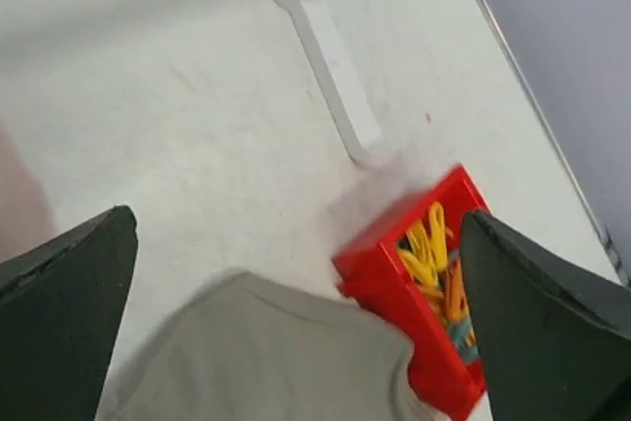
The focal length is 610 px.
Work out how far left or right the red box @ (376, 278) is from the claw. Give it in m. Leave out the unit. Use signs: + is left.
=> -0.045
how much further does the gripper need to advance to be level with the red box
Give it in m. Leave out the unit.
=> 0.131
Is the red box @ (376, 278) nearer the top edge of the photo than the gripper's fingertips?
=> no
